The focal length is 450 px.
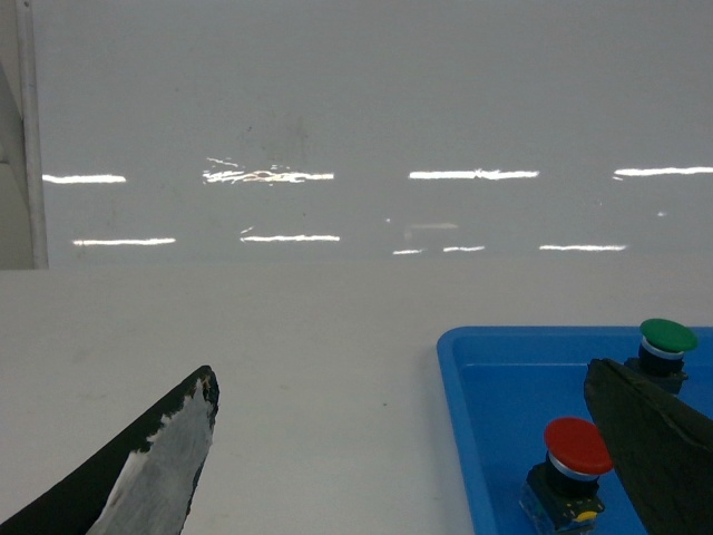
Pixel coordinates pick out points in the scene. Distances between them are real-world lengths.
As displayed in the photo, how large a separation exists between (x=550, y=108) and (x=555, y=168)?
3.21 inches

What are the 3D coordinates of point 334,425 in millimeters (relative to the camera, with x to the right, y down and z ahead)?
(-27, 118, 374)

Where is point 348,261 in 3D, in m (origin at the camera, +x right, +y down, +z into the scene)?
(-0.027, -0.029, 0.643)

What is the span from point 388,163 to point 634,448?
1.884 ft

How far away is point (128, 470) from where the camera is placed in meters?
0.069

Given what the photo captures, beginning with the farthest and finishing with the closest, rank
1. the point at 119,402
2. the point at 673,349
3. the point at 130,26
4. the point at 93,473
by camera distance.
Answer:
the point at 130,26, the point at 119,402, the point at 673,349, the point at 93,473

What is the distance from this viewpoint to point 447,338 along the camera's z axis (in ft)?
1.374

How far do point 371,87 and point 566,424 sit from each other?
19.52 inches

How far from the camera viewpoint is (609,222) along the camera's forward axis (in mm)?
654

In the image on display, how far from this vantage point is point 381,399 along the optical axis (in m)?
0.398

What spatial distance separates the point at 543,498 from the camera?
0.892 feet

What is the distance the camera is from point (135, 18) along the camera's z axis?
1.918ft

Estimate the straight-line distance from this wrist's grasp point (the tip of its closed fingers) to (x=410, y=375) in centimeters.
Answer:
33.1

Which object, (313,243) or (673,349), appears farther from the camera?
(313,243)

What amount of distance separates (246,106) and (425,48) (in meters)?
0.249

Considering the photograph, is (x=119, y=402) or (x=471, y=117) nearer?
(x=119, y=402)

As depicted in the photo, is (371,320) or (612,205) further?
(612,205)

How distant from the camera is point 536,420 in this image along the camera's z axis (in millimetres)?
369

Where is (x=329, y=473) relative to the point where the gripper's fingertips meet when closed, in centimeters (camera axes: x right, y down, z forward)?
(-3.7, 11.8, 23.4)

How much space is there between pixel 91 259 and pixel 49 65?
0.258 meters

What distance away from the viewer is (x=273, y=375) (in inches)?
16.83

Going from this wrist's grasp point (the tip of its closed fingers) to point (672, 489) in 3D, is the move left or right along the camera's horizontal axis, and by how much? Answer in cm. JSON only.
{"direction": "right", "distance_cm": 4.4}

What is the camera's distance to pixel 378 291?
0.562 metres

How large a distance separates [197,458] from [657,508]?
0.088 m

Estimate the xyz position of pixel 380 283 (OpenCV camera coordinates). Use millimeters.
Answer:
(17, 2, 580)

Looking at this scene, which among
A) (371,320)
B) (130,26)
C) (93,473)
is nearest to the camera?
(93,473)

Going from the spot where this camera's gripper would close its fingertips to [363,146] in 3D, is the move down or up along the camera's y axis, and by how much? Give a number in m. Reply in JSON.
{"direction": "up", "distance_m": 0.209}
